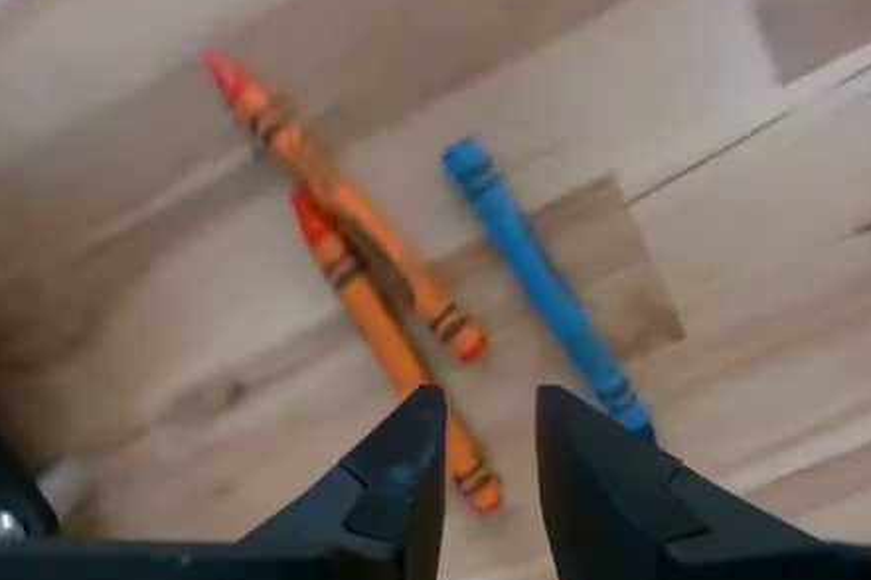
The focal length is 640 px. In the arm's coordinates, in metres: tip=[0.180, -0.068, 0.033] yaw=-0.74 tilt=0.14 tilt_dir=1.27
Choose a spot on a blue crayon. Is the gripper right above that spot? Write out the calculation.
Blue crayon: at (542, 283)
Where the gripper would land: (492, 341)
Error right in the image ≈ 0.011 m
Error up in the image ≈ 0.016 m
Image right, in the arm's axes = (cos(yaw), sin(yaw)) = (cos(-0.74), sin(-0.74)) = (0.738, -0.674)
Image up, in the arm's axes = (-sin(yaw), cos(yaw)) = (0.674, 0.738)
Move = error right · image right + error up · image up = 0.011 · (0.738, -0.674) + 0.016 · (0.674, 0.738) = (0.019, 0.004) m
Goal = tip + move = (0.180, -0.068) + (0.019, 0.004) = (0.199, -0.064) m
Distance to move = √(0.019² + 0.004²) = 0.019 m
Lined up (within 0.02 m)? 0.019 < 0.02, so yes
